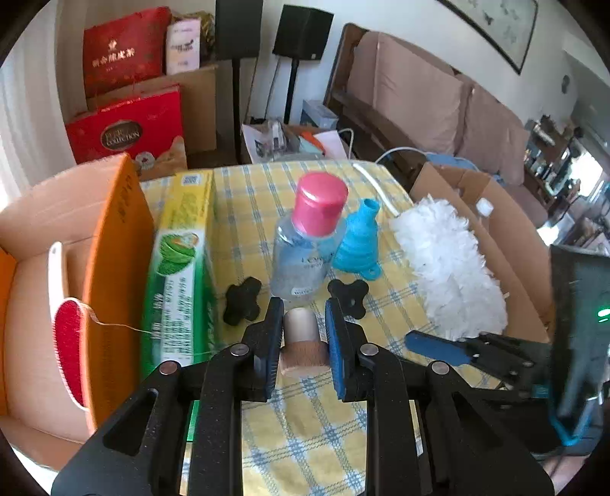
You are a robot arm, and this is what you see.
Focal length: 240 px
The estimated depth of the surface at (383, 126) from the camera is 62.4 cm.
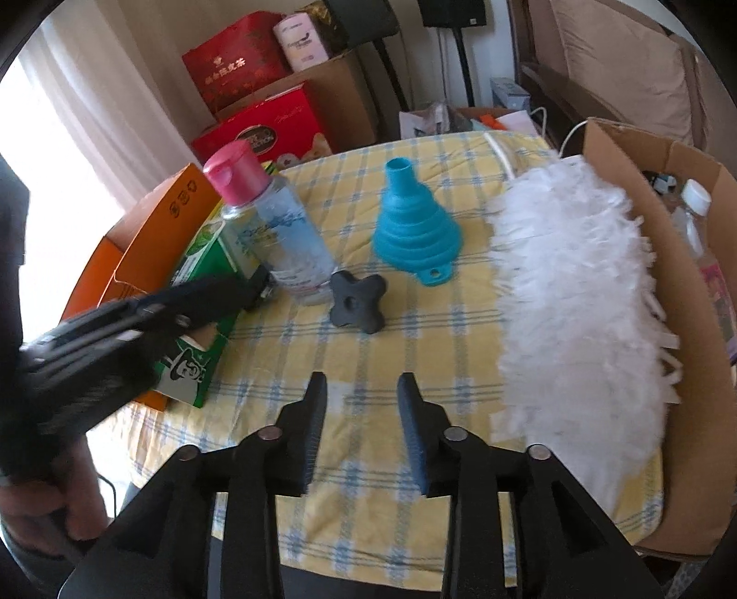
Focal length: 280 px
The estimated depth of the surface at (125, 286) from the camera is 17.0 cm.
